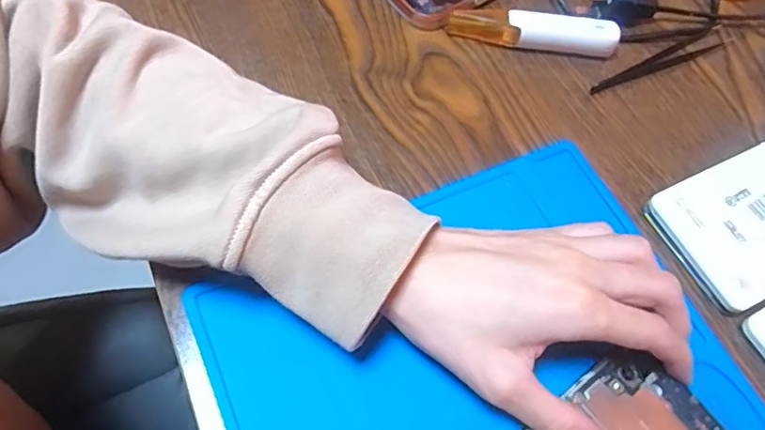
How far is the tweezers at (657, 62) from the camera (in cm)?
35.9
